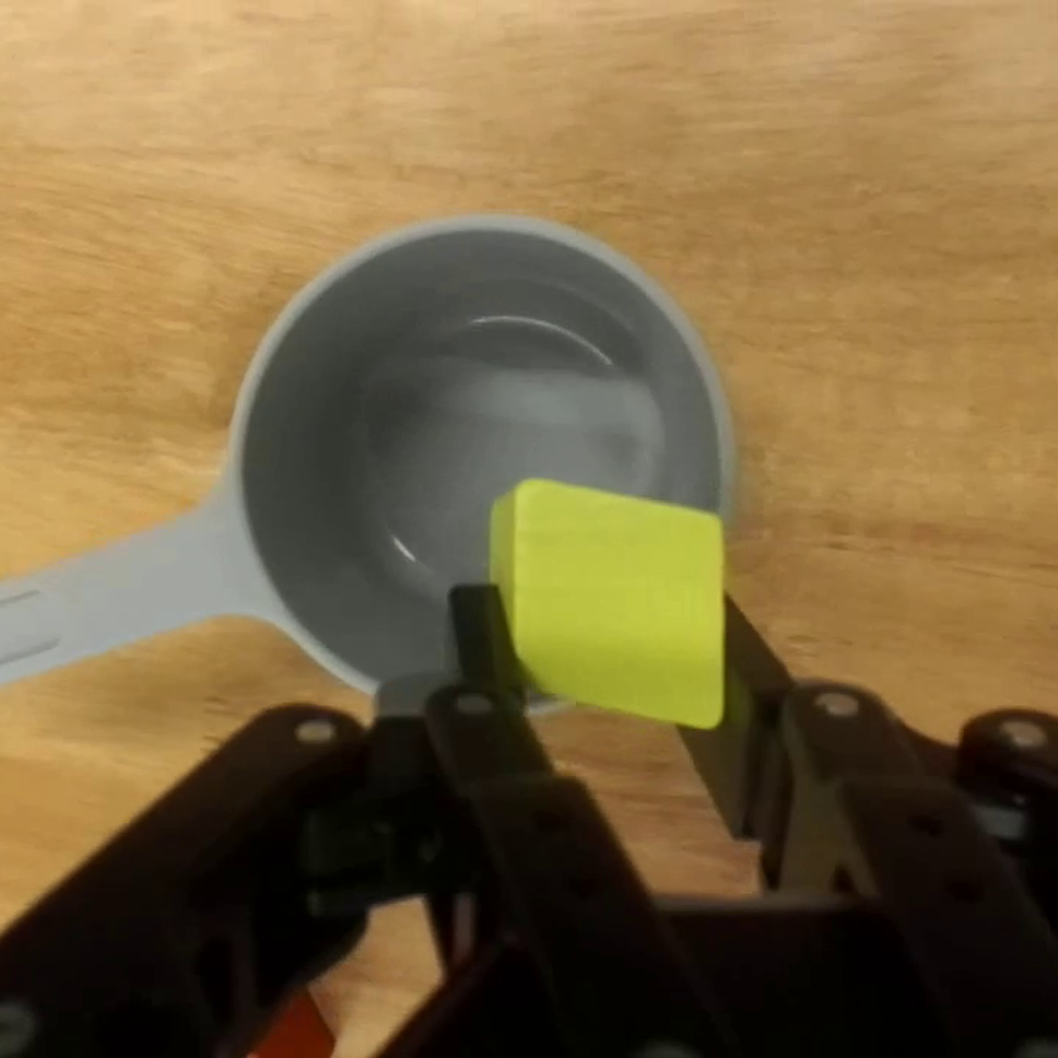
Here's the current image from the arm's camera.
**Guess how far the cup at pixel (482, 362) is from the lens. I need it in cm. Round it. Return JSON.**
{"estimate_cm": 24}

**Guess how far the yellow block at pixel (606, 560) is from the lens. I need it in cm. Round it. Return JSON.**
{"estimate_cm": 16}

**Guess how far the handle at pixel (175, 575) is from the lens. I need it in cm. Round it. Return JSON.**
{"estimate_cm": 19}

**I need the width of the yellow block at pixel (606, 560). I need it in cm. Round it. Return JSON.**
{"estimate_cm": 3}

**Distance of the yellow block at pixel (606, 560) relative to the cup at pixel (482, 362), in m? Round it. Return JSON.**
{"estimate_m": 0.09}

